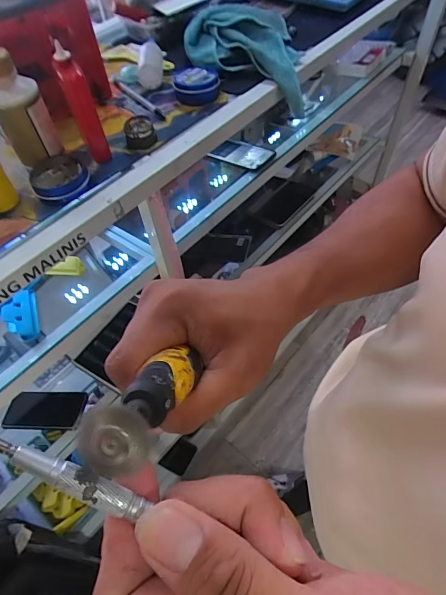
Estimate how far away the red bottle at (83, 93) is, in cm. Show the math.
Edge pixels: (55, 39), (105, 162)
Physical size ≈ 14.7 cm
Size in pixels = √((105 − 55)² + (162 − 39)²) = 133 px
Focal length ≈ 380 px
Depth = focal length × physical size ÷ size in pixels = 380 × 14.7 ÷ 133 = 42.0 cm
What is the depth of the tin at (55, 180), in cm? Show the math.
Edge pixels: (29, 177), (90, 177)
Physical size ≈ 6.8 cm
Size in pixels = 90 − 29 = 61 px
Depth = focal length × physical size ÷ size in pixels = 380 × 6.8 ÷ 61 = 42.4 cm
